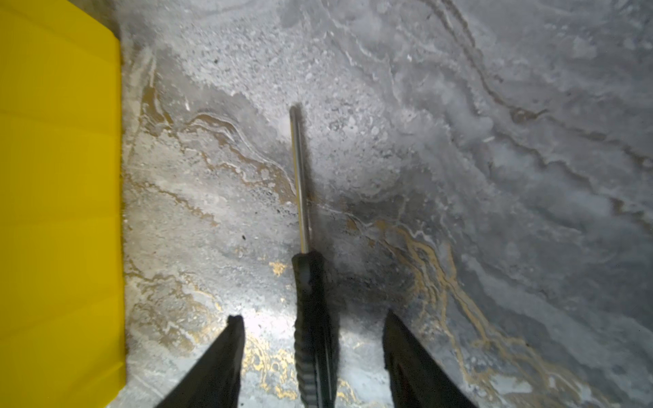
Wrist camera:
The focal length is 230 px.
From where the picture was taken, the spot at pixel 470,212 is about 10.8 cm away.
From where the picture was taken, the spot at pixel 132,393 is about 14.9 cm away.
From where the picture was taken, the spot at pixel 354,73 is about 11.9 cm away.
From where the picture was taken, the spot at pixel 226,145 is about 13.4 cm away.
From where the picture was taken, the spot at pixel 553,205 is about 10.2 cm away.
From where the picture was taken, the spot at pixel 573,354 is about 10.1 cm away.
